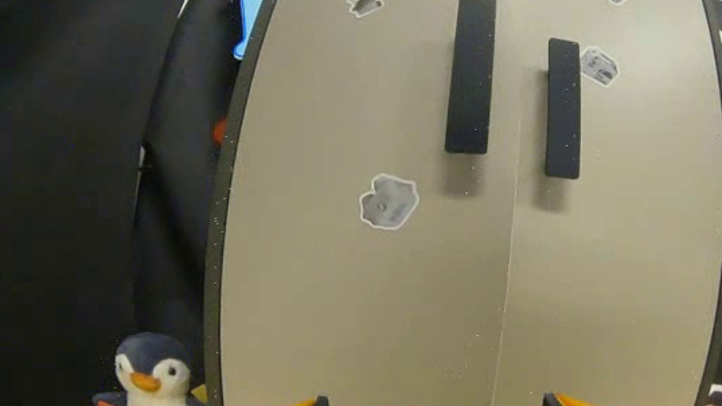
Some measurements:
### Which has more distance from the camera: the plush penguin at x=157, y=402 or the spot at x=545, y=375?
The plush penguin at x=157, y=402.

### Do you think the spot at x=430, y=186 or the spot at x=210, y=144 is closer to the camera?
The spot at x=430, y=186.

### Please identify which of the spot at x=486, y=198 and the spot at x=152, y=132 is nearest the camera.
The spot at x=486, y=198.

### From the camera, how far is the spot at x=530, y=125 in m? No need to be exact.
About 0.35 meters.

